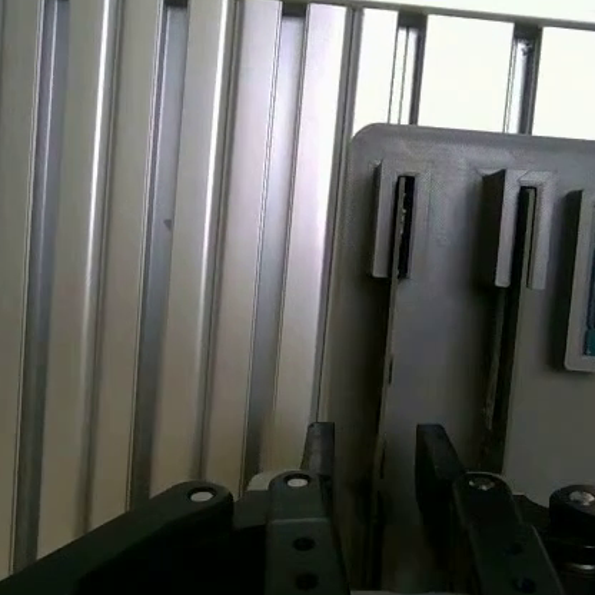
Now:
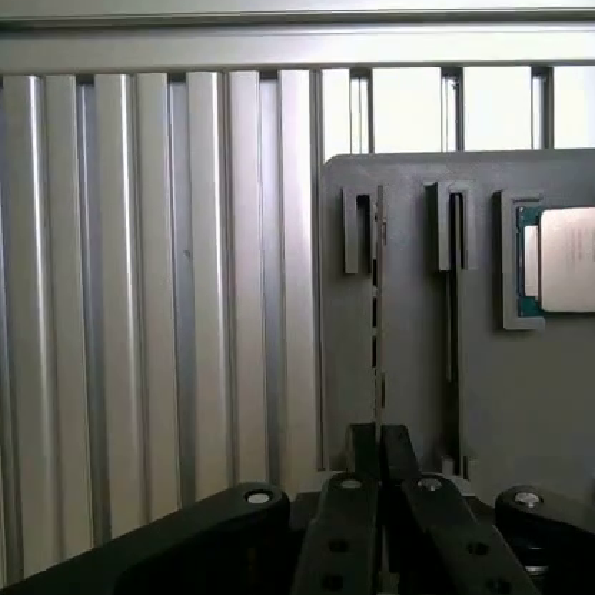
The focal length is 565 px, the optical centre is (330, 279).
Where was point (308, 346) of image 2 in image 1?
[306, 360]
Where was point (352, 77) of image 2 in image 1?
[400, 24]
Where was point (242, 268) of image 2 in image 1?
[234, 250]
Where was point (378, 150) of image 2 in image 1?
[424, 122]
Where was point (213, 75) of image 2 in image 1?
[224, 0]
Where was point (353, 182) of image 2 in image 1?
[391, 159]
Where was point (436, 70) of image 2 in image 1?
[509, 27]
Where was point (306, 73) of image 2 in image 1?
[343, 11]
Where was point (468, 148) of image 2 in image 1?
[539, 131]
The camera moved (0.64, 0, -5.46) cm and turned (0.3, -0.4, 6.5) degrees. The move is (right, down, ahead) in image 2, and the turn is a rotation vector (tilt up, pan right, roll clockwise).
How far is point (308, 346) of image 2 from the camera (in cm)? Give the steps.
In image 1: (306, 360)
Lens distortion: small
Without the rotation = (306, 360) rotated by (-0.3, 0.4, -6.5) degrees = (319, 365)
Shift in y = 365 - 346 = 19 px
Pixels from centre = 365 - 279 = 86 px
Depth = (focal length * move down - pixels from centre * move ahead) / shift = (565 * 0 - 86 * (-5.46)) / 19 = (0 - (-469.56)) / 19 = 469.56 / 19 = 24.7 cm
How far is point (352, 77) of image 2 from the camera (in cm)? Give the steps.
In image 1: (400, 24)
Lens distortion: small
Without the rotation = (400, 24) rotated by (-0.3, 0.4, -6.5) degrees = (375, 21)
Shift in y = 21 - 77 = -56 px
Pixels from centre = 21 - 279 = -258 px
Depth = (focal length * move down - pixels from centre * move ahead) / shift = (565 * 0 - (-258) * (-5.46)) / (-56) = (0 - 1408.68) / (-56) = -1408.68 / (-56) = 25.2 cm
